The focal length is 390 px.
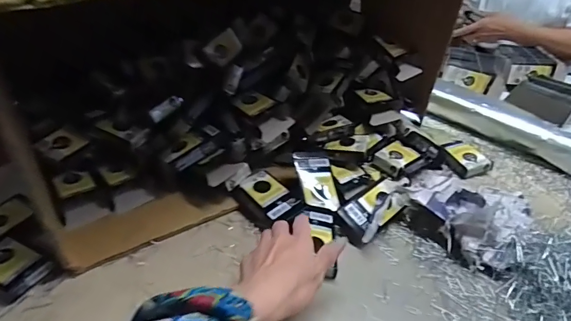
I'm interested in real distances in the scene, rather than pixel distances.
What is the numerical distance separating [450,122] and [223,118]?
46.4 cm

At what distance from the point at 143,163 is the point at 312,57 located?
1.230ft

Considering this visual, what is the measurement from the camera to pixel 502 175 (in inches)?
25.55

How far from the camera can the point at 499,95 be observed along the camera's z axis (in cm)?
84.3

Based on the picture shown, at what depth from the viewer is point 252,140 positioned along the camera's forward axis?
1.836 ft

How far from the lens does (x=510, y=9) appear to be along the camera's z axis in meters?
1.113

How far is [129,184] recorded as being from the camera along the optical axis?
21.39 inches

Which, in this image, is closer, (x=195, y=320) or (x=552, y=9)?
(x=195, y=320)

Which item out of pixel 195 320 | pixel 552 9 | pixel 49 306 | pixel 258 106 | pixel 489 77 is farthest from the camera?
pixel 552 9

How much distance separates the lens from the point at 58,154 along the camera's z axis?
0.514 metres

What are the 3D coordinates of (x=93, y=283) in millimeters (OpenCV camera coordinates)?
(-214, 136, 431)

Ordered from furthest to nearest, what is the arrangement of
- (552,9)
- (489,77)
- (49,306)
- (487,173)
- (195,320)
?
(552,9) → (489,77) → (487,173) → (49,306) → (195,320)

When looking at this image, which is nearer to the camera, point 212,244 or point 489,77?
point 212,244

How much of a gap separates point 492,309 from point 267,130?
35.1 centimetres

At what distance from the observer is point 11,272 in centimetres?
42.9

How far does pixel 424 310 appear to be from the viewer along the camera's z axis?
434mm

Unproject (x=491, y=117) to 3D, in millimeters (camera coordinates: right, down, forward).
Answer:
(372, -79, 702)

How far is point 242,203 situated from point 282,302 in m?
0.227

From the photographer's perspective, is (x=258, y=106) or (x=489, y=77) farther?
(x=489, y=77)

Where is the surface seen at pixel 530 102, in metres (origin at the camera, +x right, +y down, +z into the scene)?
(0.490, -0.117, 0.776)

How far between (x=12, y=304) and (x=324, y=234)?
14.08 inches

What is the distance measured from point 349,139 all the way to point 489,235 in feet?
0.770

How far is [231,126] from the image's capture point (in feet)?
1.800
